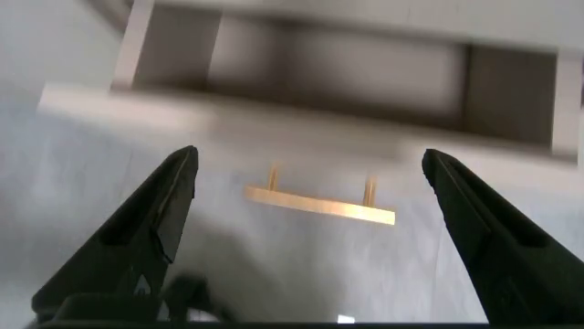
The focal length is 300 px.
In this image, the depth of the spot at pixel (457, 15) is roughly 16.1 centimetres.
Between the spot at pixel (40, 74) and the spot at pixel (48, 210), the nearer to the camera turns out to be the spot at pixel (40, 74).
In camera coordinates, the spot at pixel (442, 75) has a depth of 35.0 centimetres.
The Euclidean distance from the spot at pixel (475, 88) to the spot at pixel (448, 95) measures 3.2 centimetres.
The estimated distance from the spot at pixel (442, 75) to the spot at pixel (40, 74) is 52.5 centimetres.
A straight line from the spot at pixel (457, 15) to the spot at pixel (194, 34) would be 25.2 centimetres long.
